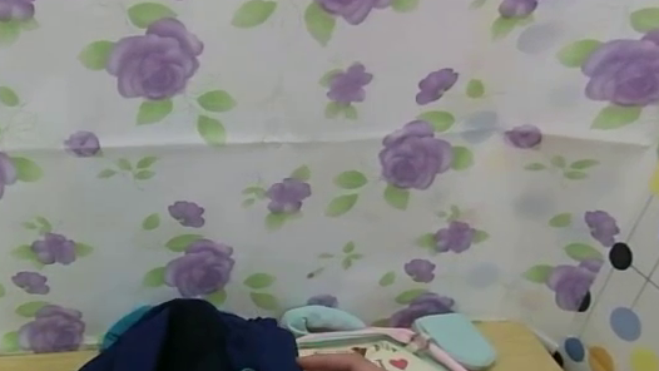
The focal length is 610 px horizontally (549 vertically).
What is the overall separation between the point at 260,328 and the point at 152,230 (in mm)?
199

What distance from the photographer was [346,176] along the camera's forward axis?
683 millimetres

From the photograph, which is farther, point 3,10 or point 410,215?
point 410,215

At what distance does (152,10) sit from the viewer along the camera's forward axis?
54.0 centimetres

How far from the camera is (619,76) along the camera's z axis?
2.270 ft

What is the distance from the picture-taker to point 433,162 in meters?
0.717

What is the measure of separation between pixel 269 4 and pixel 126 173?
0.729ft

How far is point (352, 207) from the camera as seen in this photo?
2.315 feet

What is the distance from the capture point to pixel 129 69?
1.825 feet

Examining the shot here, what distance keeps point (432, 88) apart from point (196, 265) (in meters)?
0.320

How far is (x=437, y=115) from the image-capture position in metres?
0.693

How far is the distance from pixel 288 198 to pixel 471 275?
0.918 ft

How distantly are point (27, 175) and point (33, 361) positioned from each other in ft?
0.865

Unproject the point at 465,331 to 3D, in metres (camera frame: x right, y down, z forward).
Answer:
(0.161, 0.199, 0.799)

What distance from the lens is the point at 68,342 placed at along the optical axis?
2.236 ft

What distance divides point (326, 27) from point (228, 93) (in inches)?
4.25

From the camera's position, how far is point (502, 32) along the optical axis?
66.4 centimetres

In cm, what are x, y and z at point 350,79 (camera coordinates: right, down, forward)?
(1.6, -11.1, 62.7)

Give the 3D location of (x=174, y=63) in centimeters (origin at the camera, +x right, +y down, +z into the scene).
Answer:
(-14.2, -12.6, 56.8)
